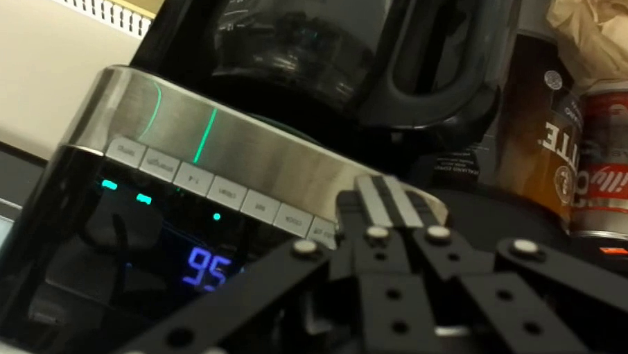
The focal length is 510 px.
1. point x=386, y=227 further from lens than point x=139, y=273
No
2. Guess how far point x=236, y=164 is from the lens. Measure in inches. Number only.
9.0
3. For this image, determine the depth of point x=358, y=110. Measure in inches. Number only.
11.0
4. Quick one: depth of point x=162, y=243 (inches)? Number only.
8.5
